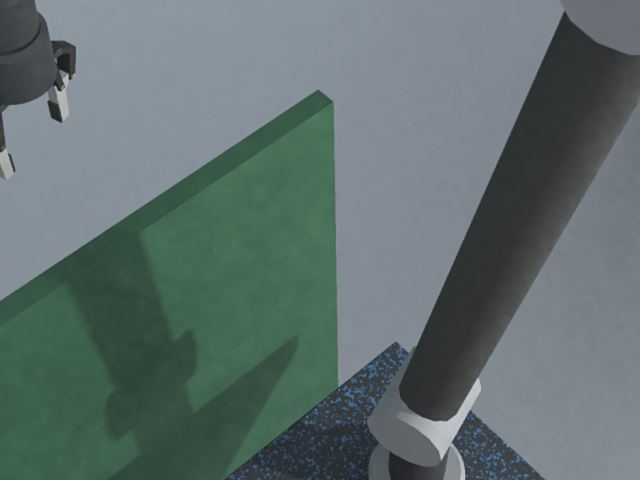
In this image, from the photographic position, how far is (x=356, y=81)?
2.268 m

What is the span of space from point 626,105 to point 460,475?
1.791ft

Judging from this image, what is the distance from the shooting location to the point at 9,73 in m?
0.811

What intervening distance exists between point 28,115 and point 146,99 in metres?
0.237

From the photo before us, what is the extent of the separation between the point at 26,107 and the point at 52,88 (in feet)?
4.574

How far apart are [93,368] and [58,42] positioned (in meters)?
0.276

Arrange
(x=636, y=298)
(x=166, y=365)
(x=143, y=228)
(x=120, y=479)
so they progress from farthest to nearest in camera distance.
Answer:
(x=636, y=298), (x=120, y=479), (x=166, y=365), (x=143, y=228)

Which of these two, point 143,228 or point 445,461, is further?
point 445,461

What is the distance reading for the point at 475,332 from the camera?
0.730 m

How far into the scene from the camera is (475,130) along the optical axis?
2185mm

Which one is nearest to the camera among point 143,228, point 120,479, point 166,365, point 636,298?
point 143,228

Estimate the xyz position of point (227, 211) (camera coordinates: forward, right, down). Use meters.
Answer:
(0.948, -0.079, -0.024)

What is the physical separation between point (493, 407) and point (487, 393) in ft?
0.088

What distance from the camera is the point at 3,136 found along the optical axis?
34.07 inches

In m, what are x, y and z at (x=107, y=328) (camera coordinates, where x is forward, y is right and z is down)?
(0.933, -0.178, 0.074)

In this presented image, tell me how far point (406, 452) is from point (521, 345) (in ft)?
3.422

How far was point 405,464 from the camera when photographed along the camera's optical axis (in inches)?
37.10

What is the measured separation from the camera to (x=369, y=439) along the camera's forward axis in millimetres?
1058

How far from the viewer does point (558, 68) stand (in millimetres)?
522

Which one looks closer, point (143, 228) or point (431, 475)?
point (143, 228)

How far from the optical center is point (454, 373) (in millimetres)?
786

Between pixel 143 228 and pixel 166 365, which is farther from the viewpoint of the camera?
pixel 166 365

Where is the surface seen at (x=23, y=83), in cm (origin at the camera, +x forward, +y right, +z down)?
(82.4, -21.9, -11.6)
